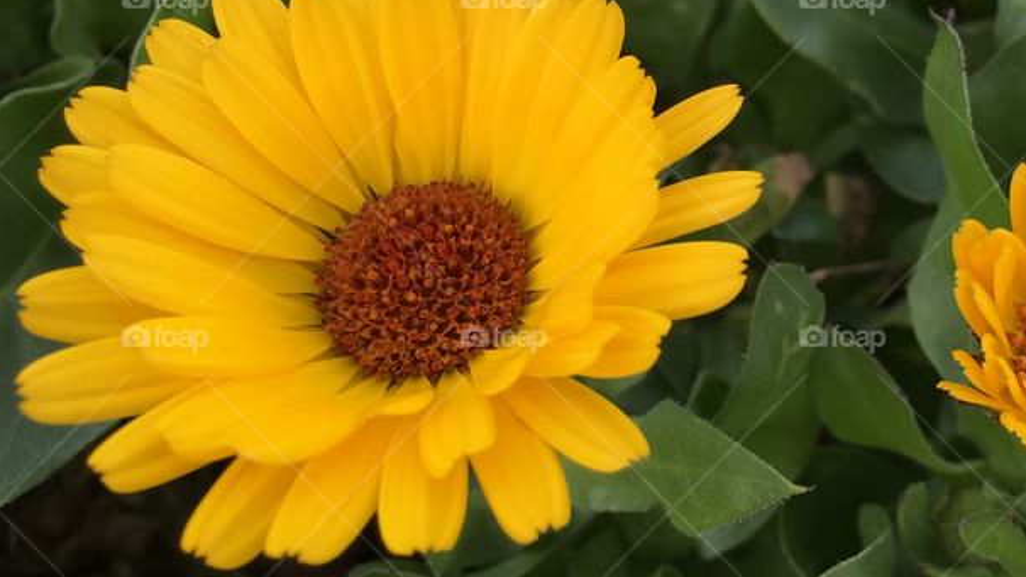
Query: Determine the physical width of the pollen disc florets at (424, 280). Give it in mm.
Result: 20 millimetres
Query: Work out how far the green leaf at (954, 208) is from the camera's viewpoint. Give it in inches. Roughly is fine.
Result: 9 inches
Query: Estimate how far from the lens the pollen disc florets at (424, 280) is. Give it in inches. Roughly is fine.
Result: 8 inches
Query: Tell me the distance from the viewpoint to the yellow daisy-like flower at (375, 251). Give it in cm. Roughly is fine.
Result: 20 centimetres
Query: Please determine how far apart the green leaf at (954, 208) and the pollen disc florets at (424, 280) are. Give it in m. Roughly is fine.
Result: 0.06 metres
